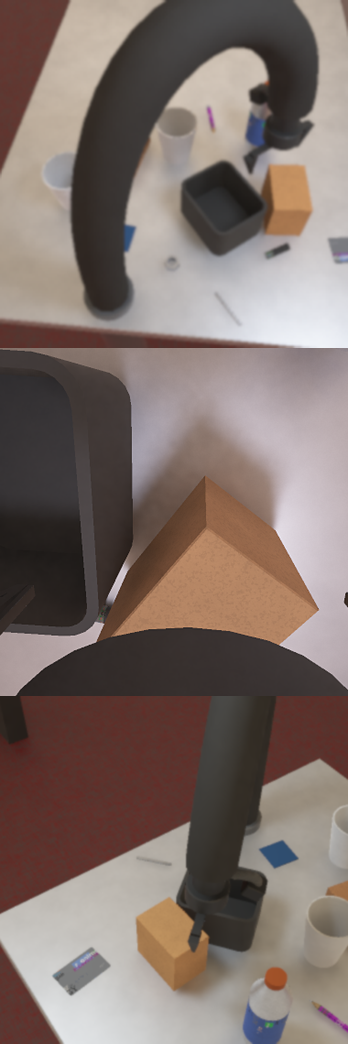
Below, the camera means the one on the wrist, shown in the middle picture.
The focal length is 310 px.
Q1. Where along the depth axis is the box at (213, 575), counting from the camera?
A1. 14.2 cm

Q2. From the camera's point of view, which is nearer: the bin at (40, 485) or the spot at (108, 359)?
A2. the spot at (108, 359)

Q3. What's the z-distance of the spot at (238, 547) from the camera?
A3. 14.0 cm

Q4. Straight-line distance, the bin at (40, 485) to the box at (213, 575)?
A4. 15.7 cm

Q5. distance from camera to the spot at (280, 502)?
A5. 22.8 cm

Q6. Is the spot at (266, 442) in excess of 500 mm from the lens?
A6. no

